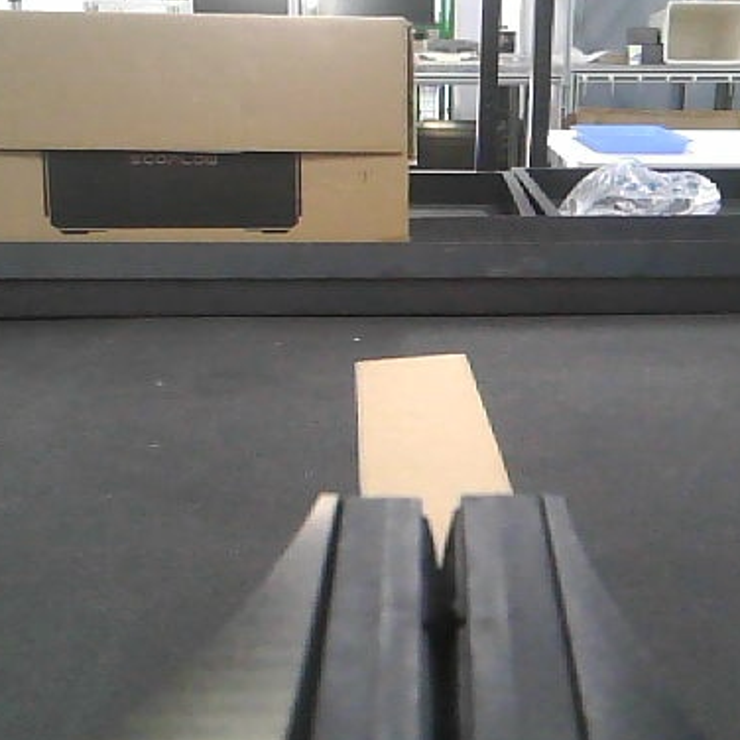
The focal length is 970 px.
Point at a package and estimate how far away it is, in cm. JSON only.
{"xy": [75, 126], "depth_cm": 95.8}
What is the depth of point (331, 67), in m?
0.96
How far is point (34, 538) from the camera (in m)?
0.59
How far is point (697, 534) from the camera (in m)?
0.61
